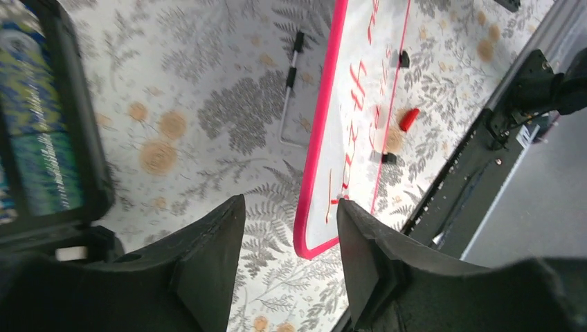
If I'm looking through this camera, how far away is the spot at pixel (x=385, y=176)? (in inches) about 18 inches
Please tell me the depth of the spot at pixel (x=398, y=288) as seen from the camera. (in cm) about 6 centimetres
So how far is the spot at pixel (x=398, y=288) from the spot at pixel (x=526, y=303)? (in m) about 0.03 metres
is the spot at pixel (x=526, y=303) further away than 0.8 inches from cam yes
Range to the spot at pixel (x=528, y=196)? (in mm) about 576 millimetres
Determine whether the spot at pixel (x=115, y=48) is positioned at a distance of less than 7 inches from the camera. no
